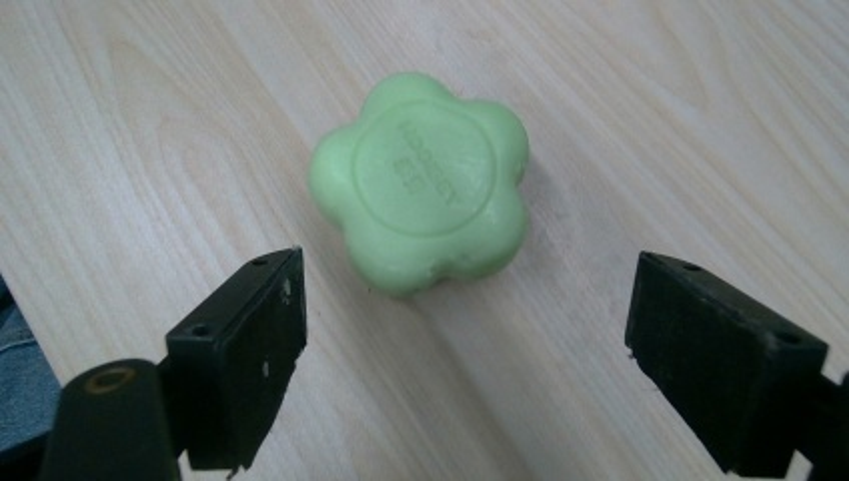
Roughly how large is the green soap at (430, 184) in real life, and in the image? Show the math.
True size ≈ 6.1 cm
Edge pixels: (354, 261), (506, 109)
Size in the image = √((506 − 354)² + (261 − 109)²) = 215 px
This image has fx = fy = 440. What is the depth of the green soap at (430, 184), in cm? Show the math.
Distance = focal length × true size / size in the image = 440 × 6.1 / 215 = 12.5 cm
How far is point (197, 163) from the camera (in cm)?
15.2
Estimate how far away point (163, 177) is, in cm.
15.1
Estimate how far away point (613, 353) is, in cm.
14.5
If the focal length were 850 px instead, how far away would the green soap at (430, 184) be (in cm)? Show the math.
Distance = focal length × true size / size in the image = 850 × 6.1 / 215 = 24.1 cm
